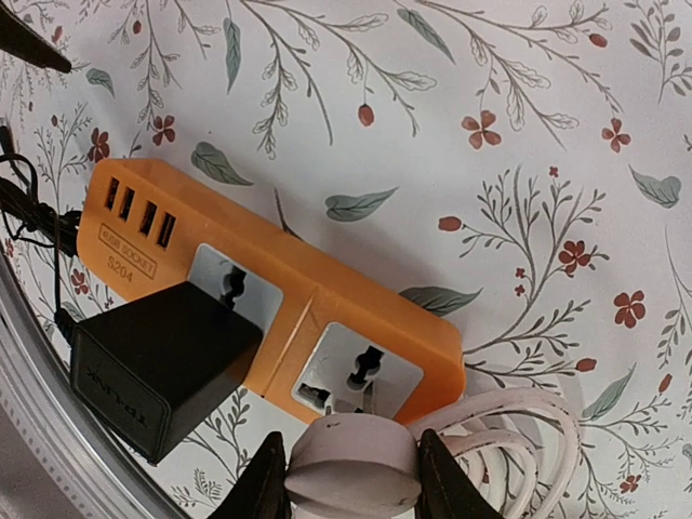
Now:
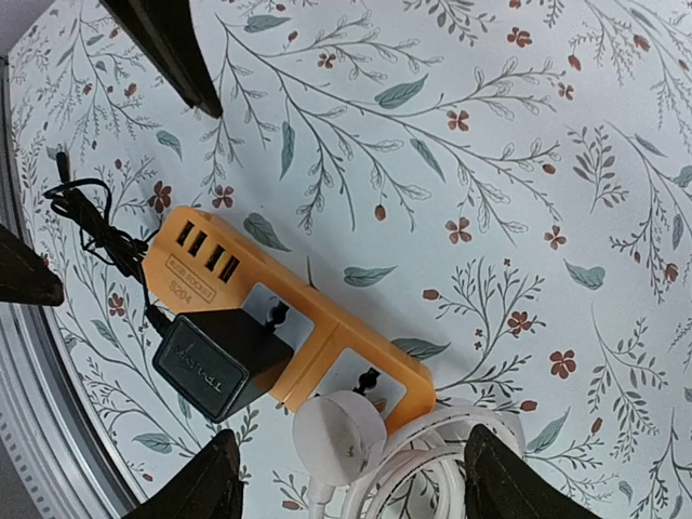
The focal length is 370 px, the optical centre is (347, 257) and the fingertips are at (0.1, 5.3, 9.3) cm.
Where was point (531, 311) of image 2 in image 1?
[589, 240]
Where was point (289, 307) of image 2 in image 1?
[246, 273]
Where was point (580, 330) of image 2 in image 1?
[651, 263]
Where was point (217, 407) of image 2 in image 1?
[149, 445]
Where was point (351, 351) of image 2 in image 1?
[340, 327]
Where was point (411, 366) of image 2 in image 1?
[428, 336]
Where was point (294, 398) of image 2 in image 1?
[274, 393]
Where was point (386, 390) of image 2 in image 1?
[395, 375]
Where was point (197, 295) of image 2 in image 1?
[138, 271]
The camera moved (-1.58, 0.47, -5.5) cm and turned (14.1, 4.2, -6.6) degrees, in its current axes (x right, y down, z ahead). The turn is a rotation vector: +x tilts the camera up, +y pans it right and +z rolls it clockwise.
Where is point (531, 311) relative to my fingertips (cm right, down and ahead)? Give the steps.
Same point in image 1: (589, 240)
Lens distortion: too large to triangulate
Depth by eye ~ 17.6 cm
Right of the camera ~ 9.6 cm
Down from the camera ~ 2.9 cm
From the fingertips = (right, down, depth) - fingertips = (9.6, 2.9, 17.6) - (0.1, 5.3, 9.3) = (9.5, -2.4, 8.3) cm
Between the fingers? no
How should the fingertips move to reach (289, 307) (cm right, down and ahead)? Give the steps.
Same point in image 1: (246, 273)
Lens distortion: small
With the camera's turn undone = (246, 273) rotated by (-14.1, -4.2, 6.6) degrees = (205, 354)
Parallax in x = 205 - 289 = -84 px
Pixels from centre = 205 - 347 = -142 px
Depth = (focal length * move right - pixels from centre * move ahead) / parallax = (370 * (-1.58) - (-142) * (-5.5)) / (-84) = (-584.6 - 781) / (-84) = -1365.6 / (-84) = 16.3 cm
Right of the camera = (x - centre x) * depth / focal length = (289 - 347) * 16.3 / 370 = -2.6 cm
Down from the camera = (y - centre y) * depth / focal length = (307 - 257) * 16.3 / 370 = 2.2 cm
From the fingertips = (right, down, depth) - fingertips = (-2.6, 2.2, 16.3) - (0.1, 5.3, 9.3) = (-2.7, -3.1, 7.0) cm
Between the fingers? no
